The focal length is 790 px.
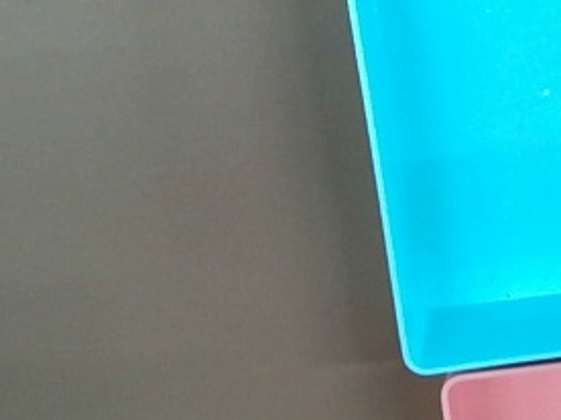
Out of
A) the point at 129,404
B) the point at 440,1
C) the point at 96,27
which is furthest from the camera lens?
the point at 129,404

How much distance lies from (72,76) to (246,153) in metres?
0.144

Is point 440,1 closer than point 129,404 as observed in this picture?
Yes

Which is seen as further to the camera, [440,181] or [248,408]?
[248,408]

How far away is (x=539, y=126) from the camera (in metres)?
0.556

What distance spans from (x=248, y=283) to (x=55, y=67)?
0.218 metres

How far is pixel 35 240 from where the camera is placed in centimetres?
63.6

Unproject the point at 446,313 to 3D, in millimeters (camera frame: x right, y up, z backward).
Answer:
(125, -78, -581)

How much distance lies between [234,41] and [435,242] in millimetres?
211

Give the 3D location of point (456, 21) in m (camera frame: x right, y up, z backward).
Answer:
(0.126, 0.136, -0.555)

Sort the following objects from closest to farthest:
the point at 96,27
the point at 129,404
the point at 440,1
the point at 440,1
the point at 96,27
the point at 129,404

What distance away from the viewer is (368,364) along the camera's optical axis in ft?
1.987

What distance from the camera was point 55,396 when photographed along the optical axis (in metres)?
0.655

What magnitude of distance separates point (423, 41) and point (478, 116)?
67mm

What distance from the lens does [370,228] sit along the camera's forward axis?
0.588 m

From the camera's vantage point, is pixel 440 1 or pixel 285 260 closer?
pixel 440 1

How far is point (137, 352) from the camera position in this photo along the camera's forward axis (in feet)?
2.089

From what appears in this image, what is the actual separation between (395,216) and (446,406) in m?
0.128

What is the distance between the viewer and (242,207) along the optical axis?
1.980 ft

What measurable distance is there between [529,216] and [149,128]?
0.958ft

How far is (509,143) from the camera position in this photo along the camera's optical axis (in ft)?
1.842

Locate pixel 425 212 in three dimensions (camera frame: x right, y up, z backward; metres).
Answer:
(0.109, -0.002, -0.580)

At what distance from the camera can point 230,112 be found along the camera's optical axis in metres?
0.594
